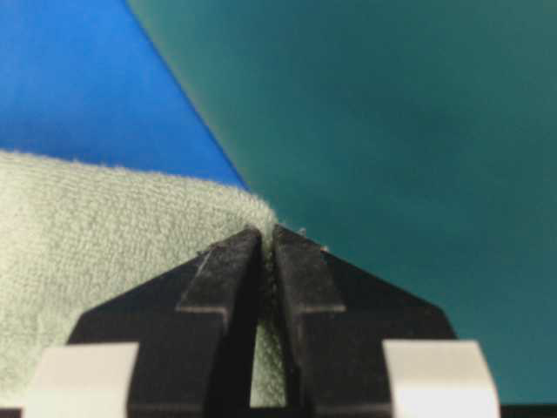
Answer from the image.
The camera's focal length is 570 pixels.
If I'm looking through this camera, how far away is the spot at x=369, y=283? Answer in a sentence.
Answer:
It's about 10.1 cm away.
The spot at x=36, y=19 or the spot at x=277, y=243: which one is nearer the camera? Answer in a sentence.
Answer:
The spot at x=277, y=243 is closest.
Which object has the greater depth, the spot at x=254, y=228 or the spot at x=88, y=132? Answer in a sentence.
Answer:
The spot at x=88, y=132 is more distant.
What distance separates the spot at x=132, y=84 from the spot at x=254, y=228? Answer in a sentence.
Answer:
It's about 19.6 cm.
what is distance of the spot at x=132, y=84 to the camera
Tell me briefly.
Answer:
Roughly 31.6 cm from the viewpoint.
